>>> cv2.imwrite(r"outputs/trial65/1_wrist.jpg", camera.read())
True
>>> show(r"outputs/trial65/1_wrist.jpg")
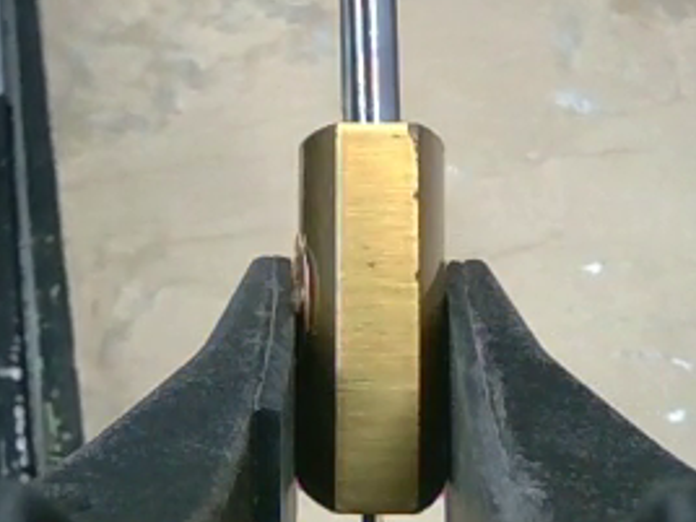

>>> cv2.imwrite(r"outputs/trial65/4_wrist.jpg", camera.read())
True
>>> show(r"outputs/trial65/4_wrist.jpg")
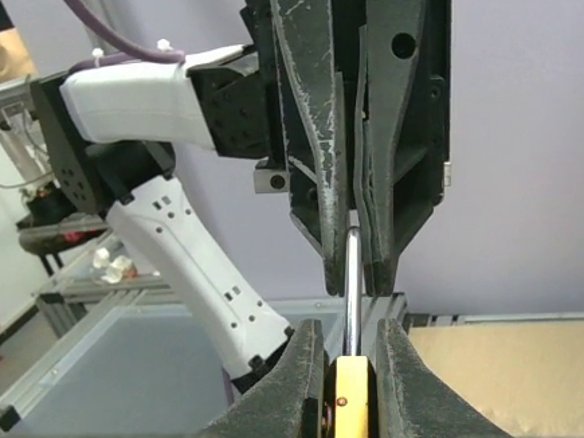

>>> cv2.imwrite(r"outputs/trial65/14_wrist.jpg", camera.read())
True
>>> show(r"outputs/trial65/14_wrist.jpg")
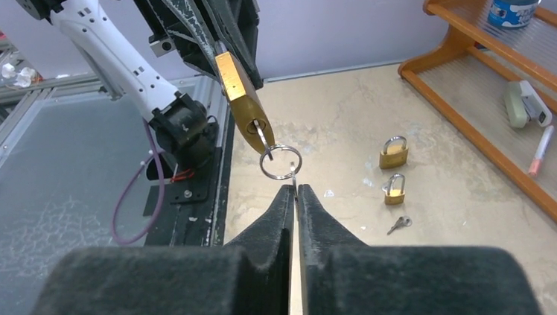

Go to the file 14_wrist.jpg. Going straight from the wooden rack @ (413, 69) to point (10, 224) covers 34.0 inches.
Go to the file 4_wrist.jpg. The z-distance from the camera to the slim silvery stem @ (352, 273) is 6.0 inches.
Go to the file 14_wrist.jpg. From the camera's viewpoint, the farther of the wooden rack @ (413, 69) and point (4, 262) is the wooden rack @ (413, 69).
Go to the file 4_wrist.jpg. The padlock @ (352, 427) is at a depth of 4.5 inches.
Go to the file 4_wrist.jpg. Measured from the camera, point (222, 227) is 35.4 inches away.
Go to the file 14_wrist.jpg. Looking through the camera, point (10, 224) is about 25.1 inches away.
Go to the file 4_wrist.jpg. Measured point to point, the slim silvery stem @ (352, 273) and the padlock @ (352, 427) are 1.9 inches apart.
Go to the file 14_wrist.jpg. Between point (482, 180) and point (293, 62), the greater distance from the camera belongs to point (293, 62).
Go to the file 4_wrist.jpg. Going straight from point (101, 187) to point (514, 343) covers 19.4 inches.
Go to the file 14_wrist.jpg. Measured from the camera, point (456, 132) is 23.0 inches away.
